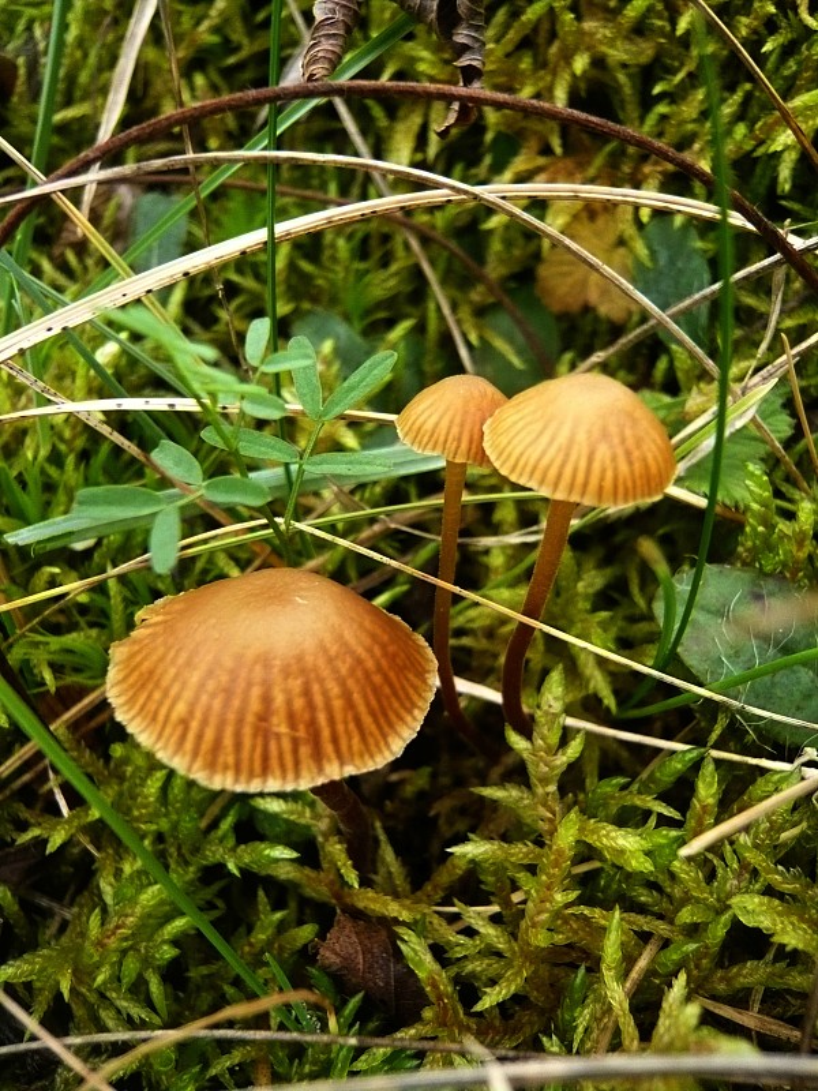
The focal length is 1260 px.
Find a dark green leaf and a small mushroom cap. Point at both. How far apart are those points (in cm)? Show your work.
Dark green leaf: at (675, 273), depth ~ 14.5 cm
Small mushroom cap: at (271, 681), depth ~ 10.2 cm
Offset across the image ~ 5.9 cm
Depth offset = 14.5 - 10.2 = 4.3 cm
Total distance = sqrt(offset across the image**2 + depth offset**2) = sqrt(5.9**2 + 4.3**2) = 7.3 cm
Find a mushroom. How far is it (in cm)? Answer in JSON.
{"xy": [458, 446], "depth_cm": 11.3}
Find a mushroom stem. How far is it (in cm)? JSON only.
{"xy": [443, 602], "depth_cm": 12.3}
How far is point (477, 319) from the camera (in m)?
0.154
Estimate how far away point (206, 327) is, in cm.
16.0
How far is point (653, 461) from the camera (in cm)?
10.3
